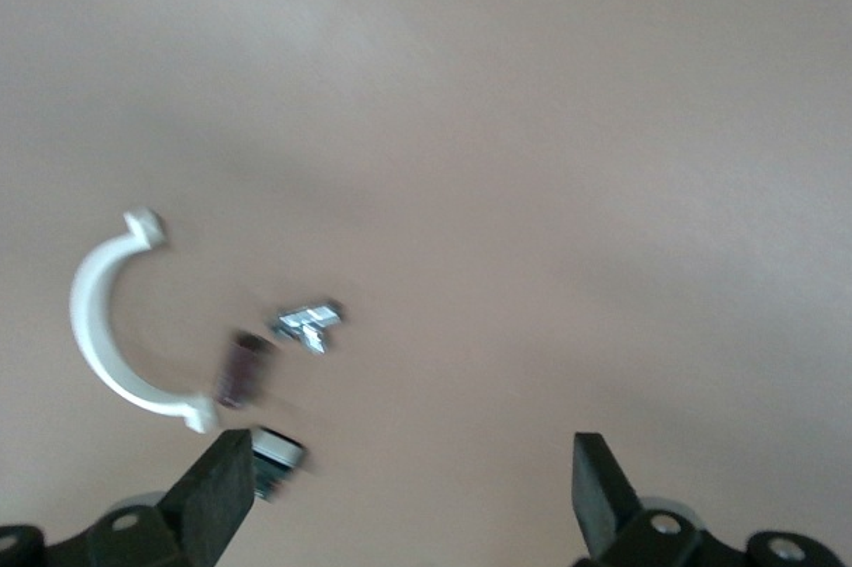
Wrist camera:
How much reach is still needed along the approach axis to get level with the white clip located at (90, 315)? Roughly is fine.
That'd be 0.31 meters.

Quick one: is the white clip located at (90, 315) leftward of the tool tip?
yes

